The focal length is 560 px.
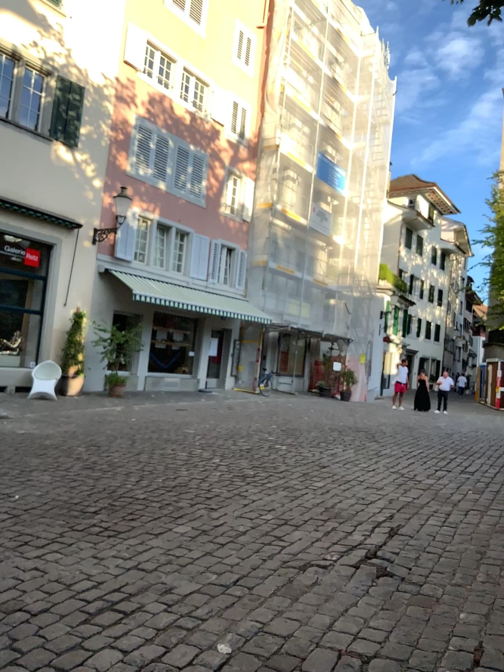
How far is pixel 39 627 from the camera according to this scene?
2.54 meters

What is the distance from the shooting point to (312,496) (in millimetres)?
4965

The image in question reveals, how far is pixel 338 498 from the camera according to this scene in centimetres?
489

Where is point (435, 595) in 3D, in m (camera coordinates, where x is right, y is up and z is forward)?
(0.98, -1.42, 2.98)

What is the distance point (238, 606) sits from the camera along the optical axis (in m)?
2.79

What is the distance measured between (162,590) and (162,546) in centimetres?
69

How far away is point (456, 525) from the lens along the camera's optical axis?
13.9 ft

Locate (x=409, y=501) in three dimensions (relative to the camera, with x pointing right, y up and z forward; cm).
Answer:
(137, -149, 485)

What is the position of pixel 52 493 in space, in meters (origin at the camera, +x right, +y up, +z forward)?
(-1.70, -1.41, 4.81)

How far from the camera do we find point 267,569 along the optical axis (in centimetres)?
327

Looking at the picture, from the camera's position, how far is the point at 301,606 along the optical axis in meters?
2.81

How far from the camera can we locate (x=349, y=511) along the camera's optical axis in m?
4.51

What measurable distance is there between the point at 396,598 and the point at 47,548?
82.8 inches

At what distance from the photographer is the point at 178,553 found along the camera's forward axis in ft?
11.5
